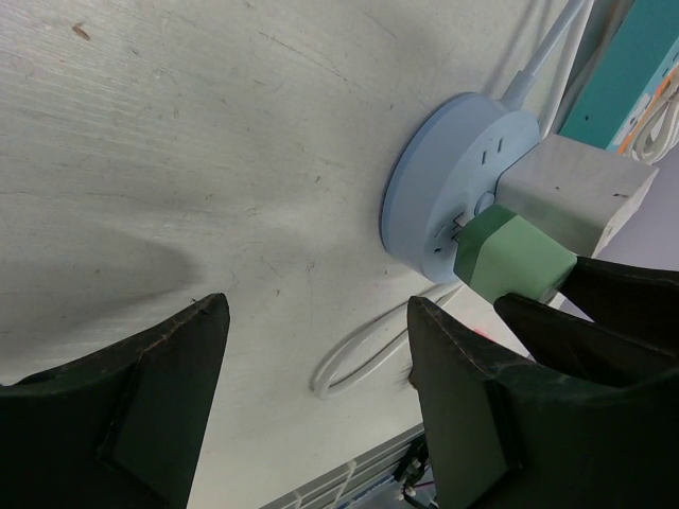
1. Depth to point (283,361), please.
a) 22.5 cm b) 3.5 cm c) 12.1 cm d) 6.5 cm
a
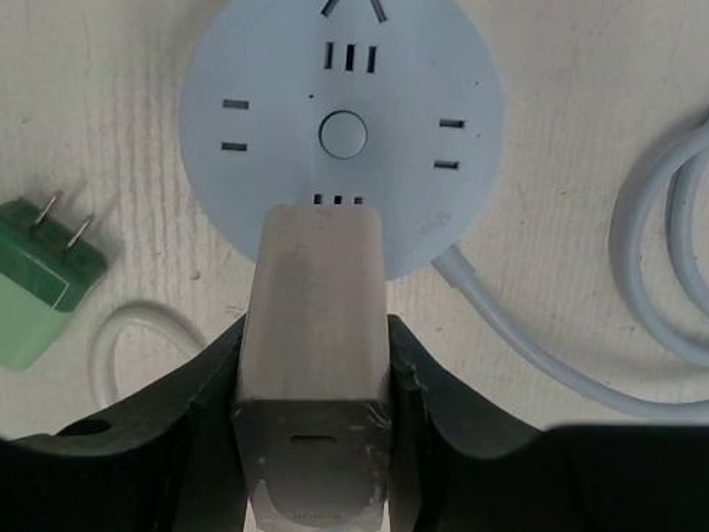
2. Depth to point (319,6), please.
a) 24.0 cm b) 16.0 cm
b
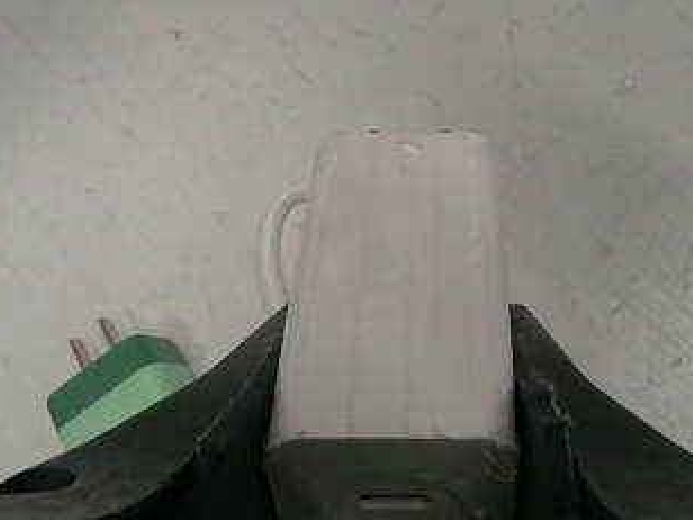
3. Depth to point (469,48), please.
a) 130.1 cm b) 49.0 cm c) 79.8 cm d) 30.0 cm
d
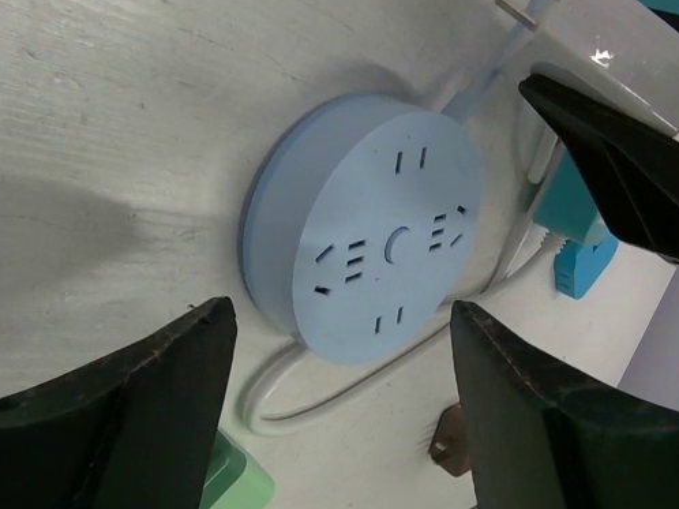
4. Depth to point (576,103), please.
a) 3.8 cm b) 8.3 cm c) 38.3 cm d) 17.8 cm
d
